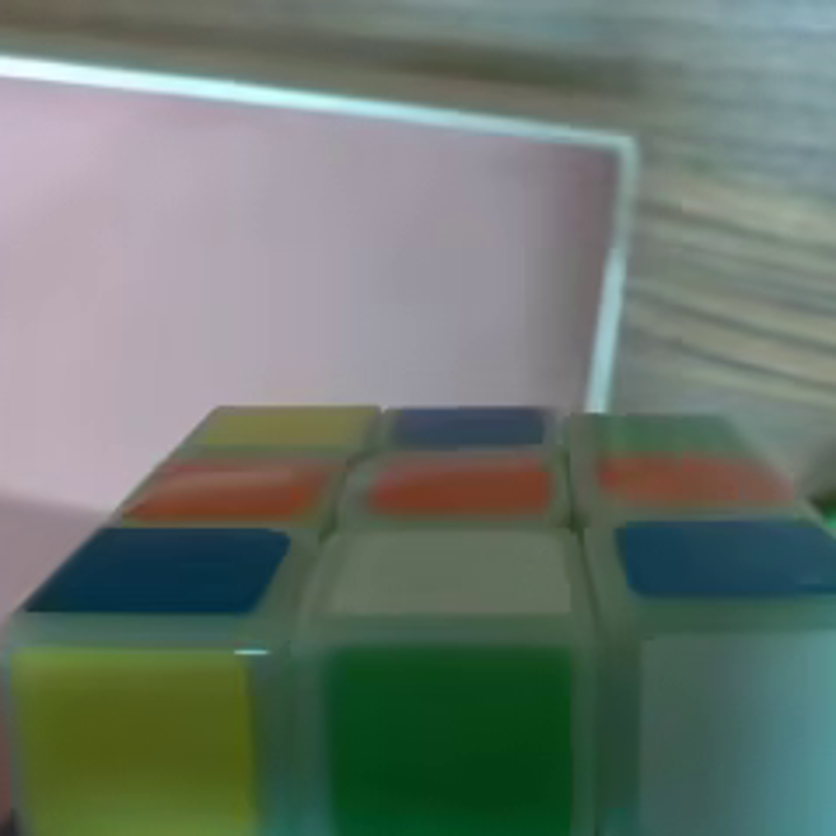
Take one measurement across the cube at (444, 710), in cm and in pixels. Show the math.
Actual size ≈ 1.8 cm
Edges: (302, 710), (589, 710)
Size in pixels = 589 − 302 = 287 px
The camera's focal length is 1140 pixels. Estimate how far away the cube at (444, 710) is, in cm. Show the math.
Distance = focal length × actual size ÷ size in pixels = 1140 × 1.8 ÷ 287 = 7.1 cm
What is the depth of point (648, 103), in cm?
26.6
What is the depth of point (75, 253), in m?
0.30
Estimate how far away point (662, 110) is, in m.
0.27
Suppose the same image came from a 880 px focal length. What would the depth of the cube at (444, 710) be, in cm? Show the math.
Distance = focal length × actual size ÷ size in pixels = 880 × 1.8 ÷ 287 = 5.5 cm
